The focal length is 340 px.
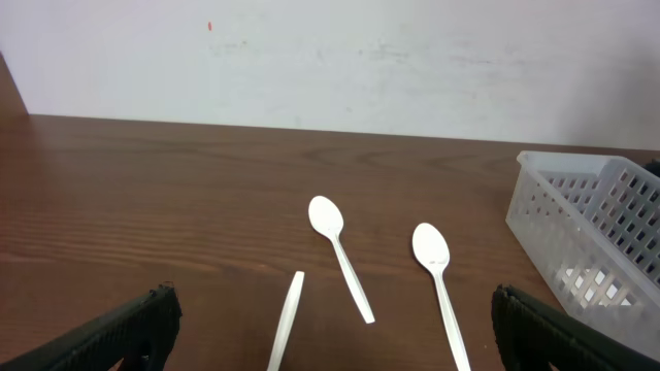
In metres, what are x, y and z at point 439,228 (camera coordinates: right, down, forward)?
(0.127, 0.050, 0.396)

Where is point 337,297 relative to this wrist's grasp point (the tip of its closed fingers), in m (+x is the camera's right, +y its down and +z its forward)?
(0.006, 0.067, 0.209)

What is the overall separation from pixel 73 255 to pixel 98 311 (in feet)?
0.288

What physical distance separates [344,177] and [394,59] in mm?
216

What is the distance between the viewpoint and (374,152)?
1.831ft

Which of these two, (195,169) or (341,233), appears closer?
(341,233)

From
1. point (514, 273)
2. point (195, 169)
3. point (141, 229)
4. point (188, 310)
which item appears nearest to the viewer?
point (188, 310)

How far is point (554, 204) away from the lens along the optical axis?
1.007ft

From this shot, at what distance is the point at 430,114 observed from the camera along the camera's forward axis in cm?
59.0

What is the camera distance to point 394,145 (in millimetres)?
582

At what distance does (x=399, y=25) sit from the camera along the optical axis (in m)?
0.510

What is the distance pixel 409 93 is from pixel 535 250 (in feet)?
1.073

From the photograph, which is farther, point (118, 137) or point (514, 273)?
point (118, 137)

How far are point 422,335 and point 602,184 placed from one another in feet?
0.949

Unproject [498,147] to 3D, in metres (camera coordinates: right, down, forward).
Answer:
(0.300, -0.070, 0.602)

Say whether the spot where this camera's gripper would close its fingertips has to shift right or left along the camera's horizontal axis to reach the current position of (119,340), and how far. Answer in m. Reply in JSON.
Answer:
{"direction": "left", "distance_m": 0.045}

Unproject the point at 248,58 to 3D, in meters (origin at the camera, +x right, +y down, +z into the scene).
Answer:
(-0.137, -0.208, 0.541)

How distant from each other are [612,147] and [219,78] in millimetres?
723

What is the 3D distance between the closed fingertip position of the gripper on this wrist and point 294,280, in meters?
0.230

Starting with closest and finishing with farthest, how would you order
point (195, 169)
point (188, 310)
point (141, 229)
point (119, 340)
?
point (119, 340)
point (188, 310)
point (141, 229)
point (195, 169)

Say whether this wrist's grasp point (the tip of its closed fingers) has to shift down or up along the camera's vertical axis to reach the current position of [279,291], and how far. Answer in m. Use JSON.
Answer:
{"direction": "down", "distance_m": 0.062}

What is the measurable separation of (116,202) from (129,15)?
30.4 cm

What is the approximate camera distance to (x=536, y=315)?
75 millimetres

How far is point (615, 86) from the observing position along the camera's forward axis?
55.5 centimetres

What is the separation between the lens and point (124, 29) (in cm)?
52.0

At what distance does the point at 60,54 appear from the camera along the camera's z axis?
0.542m
